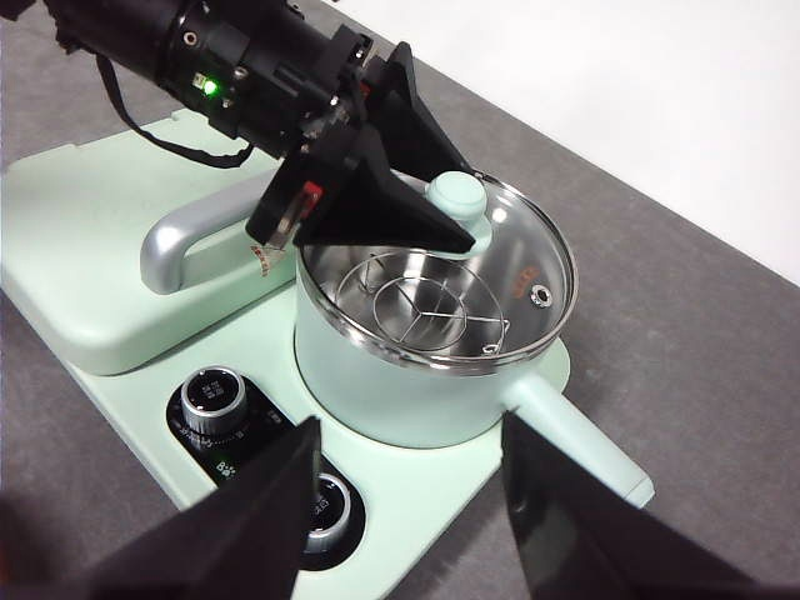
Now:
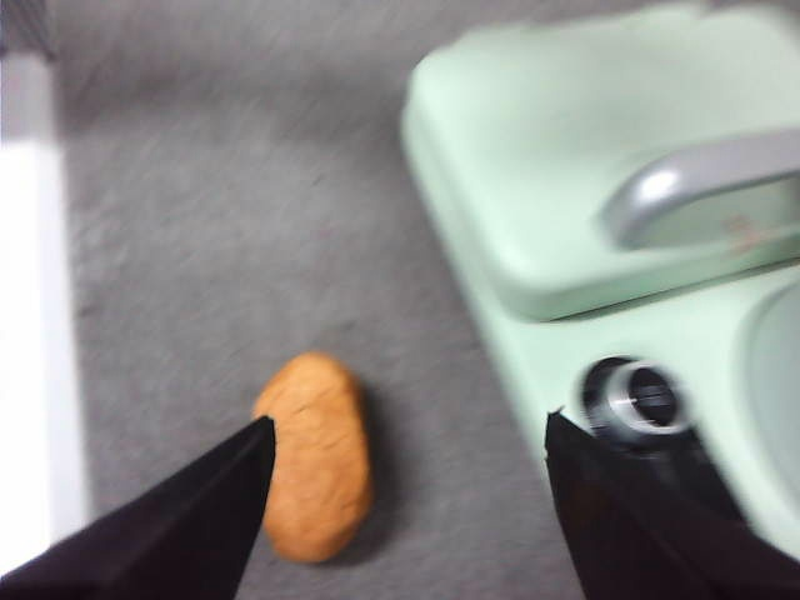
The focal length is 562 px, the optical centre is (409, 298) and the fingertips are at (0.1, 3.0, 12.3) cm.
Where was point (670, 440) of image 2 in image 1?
[241, 414]
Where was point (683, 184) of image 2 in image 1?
[183, 230]
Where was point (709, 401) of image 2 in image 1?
[275, 379]
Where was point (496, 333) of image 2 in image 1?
[91, 396]
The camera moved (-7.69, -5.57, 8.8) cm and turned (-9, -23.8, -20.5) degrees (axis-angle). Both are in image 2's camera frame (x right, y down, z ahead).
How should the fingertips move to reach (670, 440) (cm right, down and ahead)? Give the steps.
Match in image 1: (241, 414)
Lens distortion: small
Corrected for the turn = (241, 414) rotated by (9, 23.8, 20.5) degrees = (463, 300)
Disparity in x = 463 - 670 = -207 px
Pixels from centre = 463 - 409 = 54 px
Depth = (focal length * move right - pixels from centre * move ahead) / disparity = (562 * (-7.69) - 54 * 8.8) / (-207) = (-4321.78 - 475.2) / (-207) = -4796.98 / (-207) = 23.2 cm
Right of the camera = (x - centre x) * depth / focal length = (670 - 409) * 23.2 / 562 = 10.8 cm
Down from the camera = (y - centre y) * depth / focal length = (440 - 298) * 23.2 / 562 = 5.9 cm
From the fingertips = (right, down, depth) - fingertips = (10.8, 5.9, 23.2) - (0.1, 3.0, 12.3) = (10.7, 2.9, 10.9) cm
Between the fingers? no
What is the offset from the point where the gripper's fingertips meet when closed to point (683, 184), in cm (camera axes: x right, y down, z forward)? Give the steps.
Match in image 1: (183, 230)
Lens distortion: small
Corrected for the turn = (183, 230) rotated by (9, 23.8, 20.5) degrees = (472, 113)
Disparity in x = 472 - 683 = -211 px
Pixels from centre = 472 - 409 = 63 px
Depth = (focal length * move right - pixels from centre * move ahead) / disparity = (562 * (-7.69) - 63 * 8.8) / (-211) = (-4321.78 - 554.4) / (-211) = -4876.18 / (-211) = 23.1 cm
Right of the camera ~ 11.1 cm
Down from the camera ~ -4.7 cm
From the fingertips = (right, down, depth) - fingertips = (11.1, -4.7, 23.1) - (0.1, 3.0, 12.3) = (11.0, -7.7, 10.8) cm
Between the fingers? no
